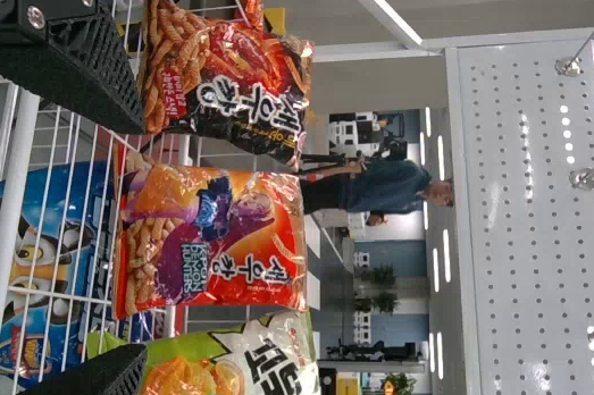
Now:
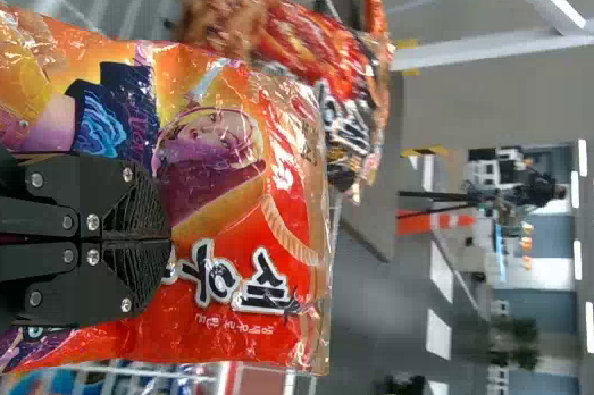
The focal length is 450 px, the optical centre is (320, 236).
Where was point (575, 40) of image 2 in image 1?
[415, 52]
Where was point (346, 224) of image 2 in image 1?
hidden
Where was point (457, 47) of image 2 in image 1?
[337, 51]
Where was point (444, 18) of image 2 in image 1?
out of view
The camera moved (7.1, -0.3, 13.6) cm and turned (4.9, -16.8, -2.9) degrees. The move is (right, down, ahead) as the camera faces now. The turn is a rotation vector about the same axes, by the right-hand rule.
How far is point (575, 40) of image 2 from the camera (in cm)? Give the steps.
In image 1: (415, 52)
Lens distortion: small
With the camera's turn undone = (415, 52) rotated by (-4.9, 16.8, 2.9) degrees = (570, 86)
Shift in y = 86 − 40 = 46 px
Pixels from centre = 86 − 236 = -150 px
Depth = (focal length × move down − pixels from centre × move ahead) ÷ shift = (450 × (-0.3) − (-150) × 13.6) ÷ 46 = (-135 − (-2040)) ÷ 46 = 1905 ÷ 46 = 41.4 cm
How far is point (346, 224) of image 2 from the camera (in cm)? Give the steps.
In image 1: hidden, so can't triangulate
Depth by eye ≈ 123.0 cm
